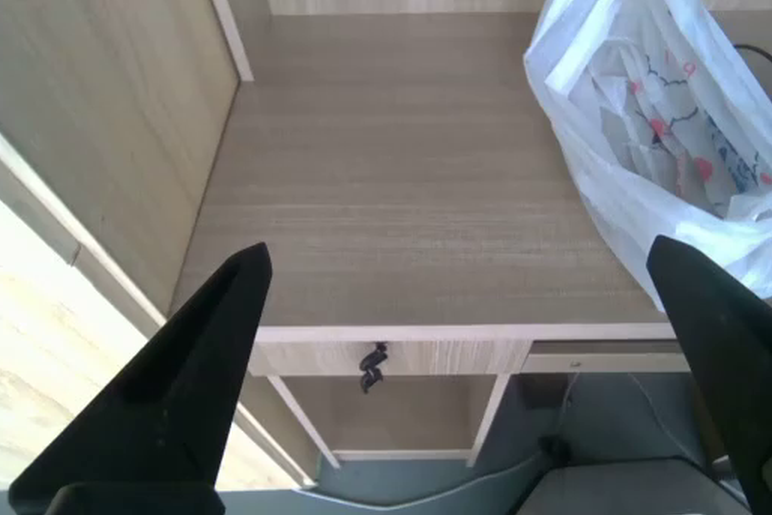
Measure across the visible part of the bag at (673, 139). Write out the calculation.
True size ~ 18.0 cm
Endpoints: (581, 198), (761, 85)
Apparent size = sqrt((761 - 581)**2 + (198 - 85)**2) = 213 px
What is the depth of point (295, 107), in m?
0.55
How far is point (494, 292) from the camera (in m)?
0.42
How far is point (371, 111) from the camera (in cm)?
54.6
